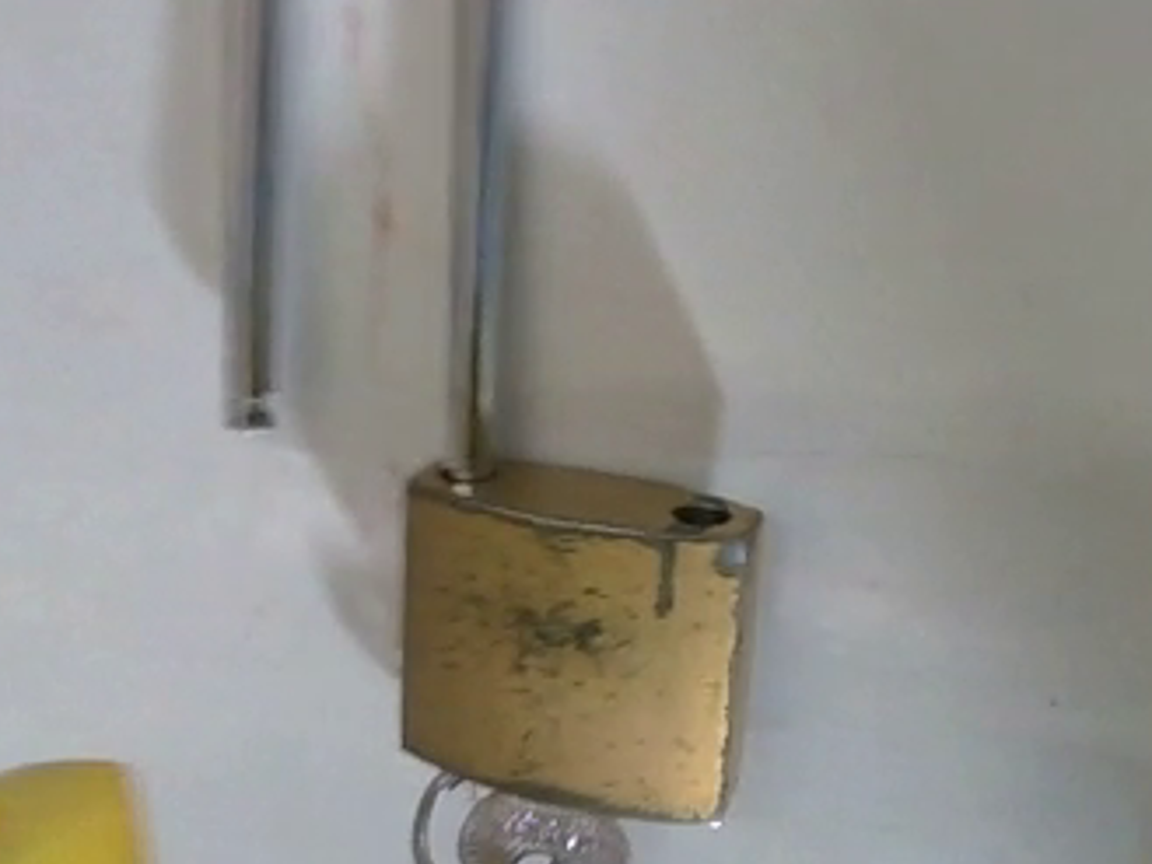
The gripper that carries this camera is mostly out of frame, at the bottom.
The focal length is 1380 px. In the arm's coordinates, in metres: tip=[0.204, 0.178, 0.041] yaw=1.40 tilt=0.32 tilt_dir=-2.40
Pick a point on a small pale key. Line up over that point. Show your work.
Small pale key: pixel (544, 848)
Going straight down, the gripper lands at: (712, 706)
Error right in the picture ≈ -0.019 m
Error up in the picture ≈ -0.025 m
Picture right, in the arm's axes = (cos(yaw), sin(yaw)) = (cos(1.40), sin(1.40)) = (0.170, 0.985)
Picture up, in the arm's axes = (-sin(yaw), cos(yaw)) = (-0.985, 0.170)
Move = error right × picture right + error up × picture up = -0.019 × (0.170, 0.985) + (-0.025) × (-0.985, 0.170) = (0.021, -0.023) m
New position = tip + move = (0.204, 0.178) + (0.021, -0.023) = (0.225, 0.155) m
Length of the move = √(0.021² + (-0.023)²) = 0.031 m
Lined up to begin with (within 0.02 m)? 0.031 ≥ 0.02, so no
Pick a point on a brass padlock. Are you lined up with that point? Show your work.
Brass padlock: pixel (579, 638)
Going straight down, the gripper lands at: (712, 706)
Error right in the picture ≈ -0.011 m
Error up in the picture ≈ 0.004 m
Picture right, in the arm's axes = (cos(yaw), sin(yaw)) = (cos(1.40), sin(1.40)) = (0.170, 0.985)
Picture up, in the arm's axes = (-sin(yaw), cos(yaw)) = (-0.985, 0.170)
Move = error right × picture right + error up × picture up = -0.011 × (0.170, 0.985) + 0.004 × (-0.985, 0.170) = (-0.006, -0.010) m
New position = tip + move = (0.204, 0.178) + (-0.006, -0.010) = (0.198, 0.168) m
Length of the move = √((-0.006)² + (-0.010)²) = 0.012 m
Lined up (within 0.02 m)? 0.012 < 0.02, so yes
